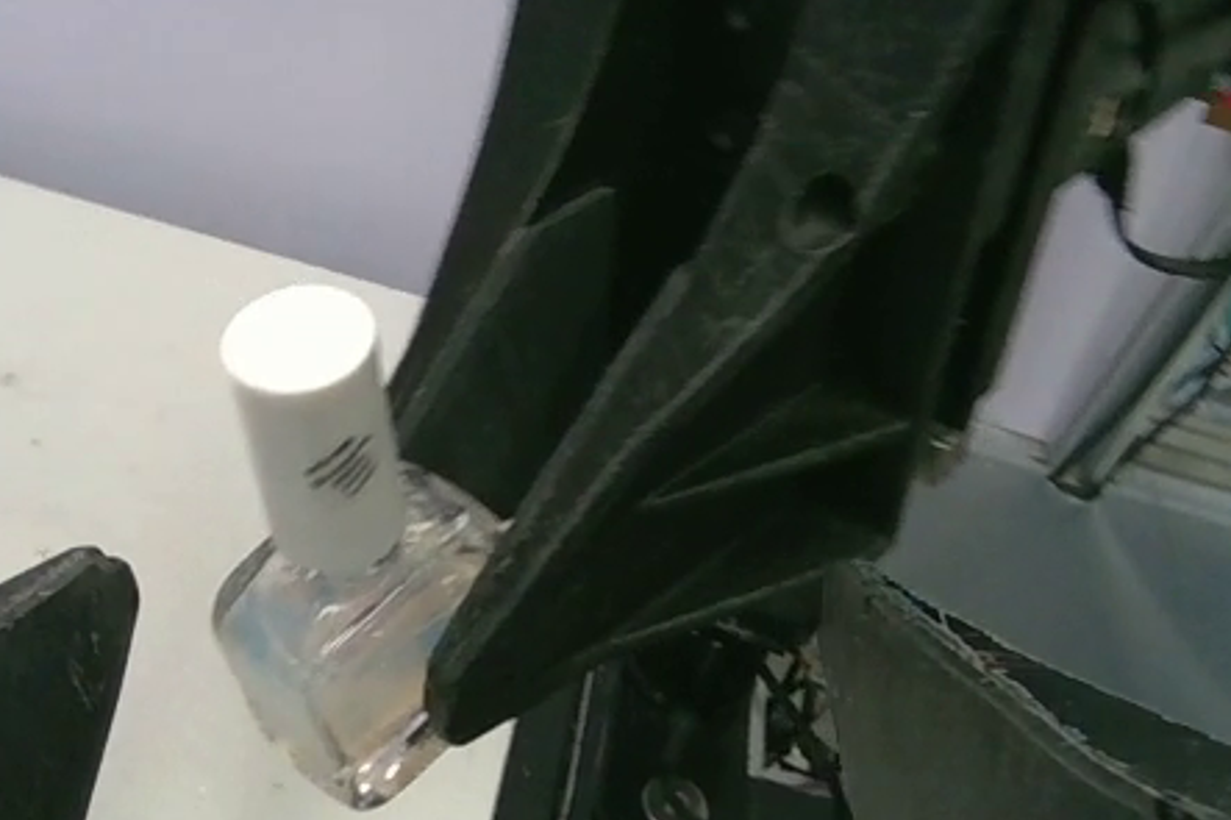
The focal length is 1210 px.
Q1. Hit the bottle @ (340,596) sideways toward the nearest side edge of the frame. Which way is that, right or left?
A1. left

Q2. If the two vertical halves of the frame changed places, would the bottle @ (340,596) be found to the right of the centre line?
A2. yes

